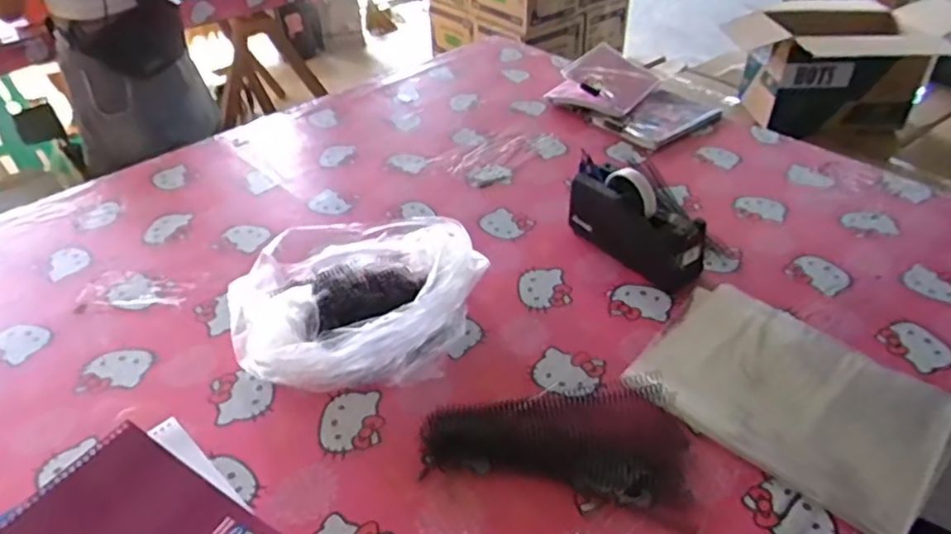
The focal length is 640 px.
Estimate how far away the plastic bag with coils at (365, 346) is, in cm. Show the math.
Opposite edges: (228, 287), (488, 268)
True size ≈ 33.2 cm
Size in pixels = √((488 − 228)² + (287 − 268)²) = 261 px
Depth = focal length × true size / size in pixels = 640 × 33.2 / 261 = 81.4 cm
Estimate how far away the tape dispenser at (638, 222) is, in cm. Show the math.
Opposite edges: (571, 181), (703, 267)
True size ≈ 22.4 cm
Size in pixels = √((703 − 571)² + (267 − 181)²) = 158 px
Depth = focal length × true size / size in pixels = 640 × 22.4 / 158 = 90.7 cm
